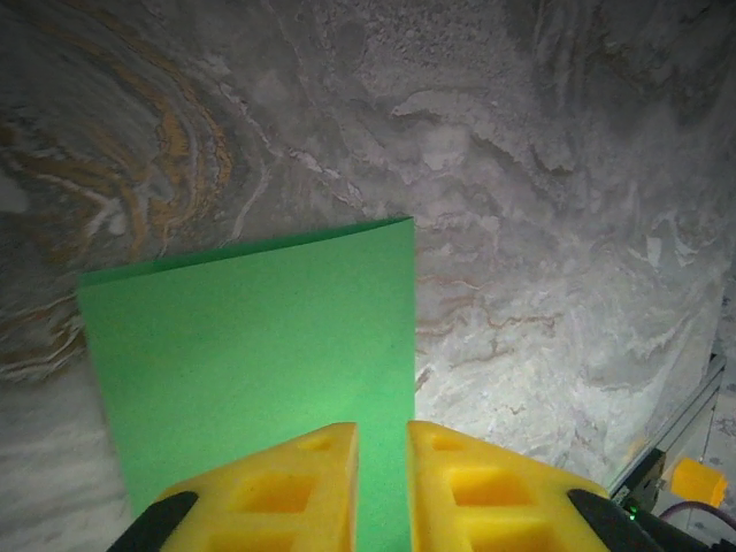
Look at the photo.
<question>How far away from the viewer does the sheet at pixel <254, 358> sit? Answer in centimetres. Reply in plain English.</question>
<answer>Its depth is about 12.7 cm.</answer>
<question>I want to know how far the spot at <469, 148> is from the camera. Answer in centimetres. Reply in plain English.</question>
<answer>The camera is 16.8 cm from the spot at <469, 148>.</answer>
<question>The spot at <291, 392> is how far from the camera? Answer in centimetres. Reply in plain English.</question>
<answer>About 13.8 cm from the camera.</answer>
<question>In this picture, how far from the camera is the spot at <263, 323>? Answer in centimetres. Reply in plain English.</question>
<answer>12.6 cm from the camera.</answer>
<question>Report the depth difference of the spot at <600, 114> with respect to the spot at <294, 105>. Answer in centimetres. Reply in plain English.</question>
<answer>About 10.5 cm.</answer>
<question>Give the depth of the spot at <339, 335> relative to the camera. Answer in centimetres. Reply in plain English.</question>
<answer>Maybe 14.5 cm.</answer>
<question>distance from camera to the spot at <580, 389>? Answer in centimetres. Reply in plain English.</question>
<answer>I'd estimate 28.8 cm.</answer>
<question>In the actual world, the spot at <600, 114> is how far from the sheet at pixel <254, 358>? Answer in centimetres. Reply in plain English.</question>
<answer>Roughly 20.6 cm in a straight line.</answer>
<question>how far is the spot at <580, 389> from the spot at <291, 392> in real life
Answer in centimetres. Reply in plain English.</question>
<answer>It comes to 22.0 cm.</answer>
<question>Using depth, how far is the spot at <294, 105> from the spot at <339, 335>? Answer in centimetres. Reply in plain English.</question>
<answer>7.0 cm or so.</answer>
